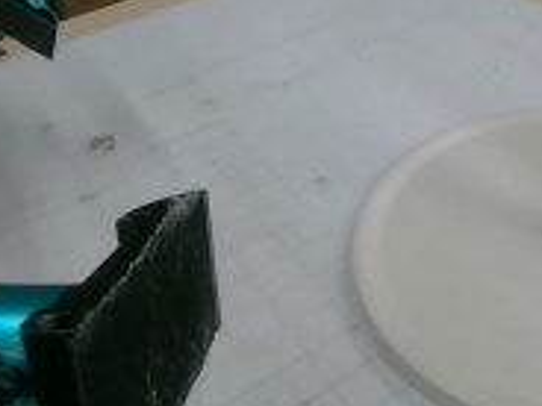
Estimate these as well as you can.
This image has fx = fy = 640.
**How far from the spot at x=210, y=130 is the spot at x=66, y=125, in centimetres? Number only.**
10.7

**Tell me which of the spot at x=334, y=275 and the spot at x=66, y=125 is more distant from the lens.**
spot at x=66, y=125

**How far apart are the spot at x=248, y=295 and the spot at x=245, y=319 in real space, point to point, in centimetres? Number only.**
1.4

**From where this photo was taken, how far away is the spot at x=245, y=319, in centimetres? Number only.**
29.7

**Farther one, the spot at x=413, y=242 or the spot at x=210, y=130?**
spot at x=210, y=130

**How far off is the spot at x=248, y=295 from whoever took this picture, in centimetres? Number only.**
30.8

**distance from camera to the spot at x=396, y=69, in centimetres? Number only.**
43.8

